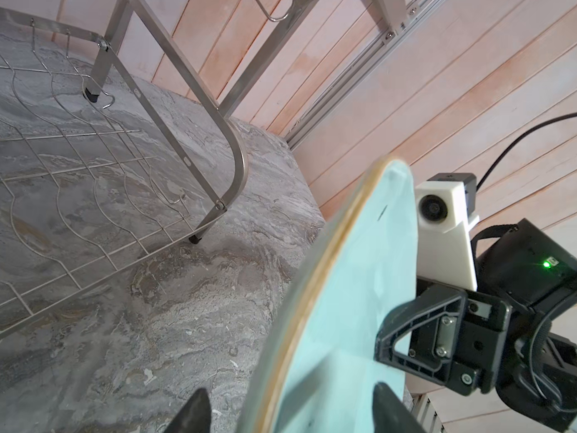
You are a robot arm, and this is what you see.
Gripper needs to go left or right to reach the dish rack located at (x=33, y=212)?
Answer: Left
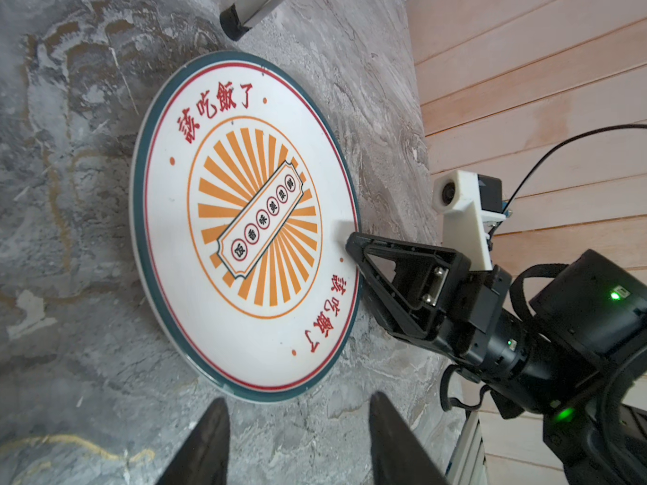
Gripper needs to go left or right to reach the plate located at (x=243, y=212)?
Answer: Left
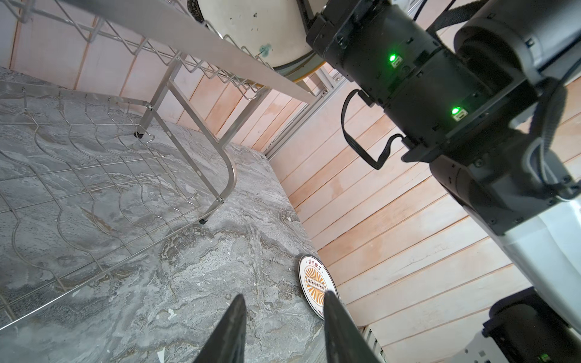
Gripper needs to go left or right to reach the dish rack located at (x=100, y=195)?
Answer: Left
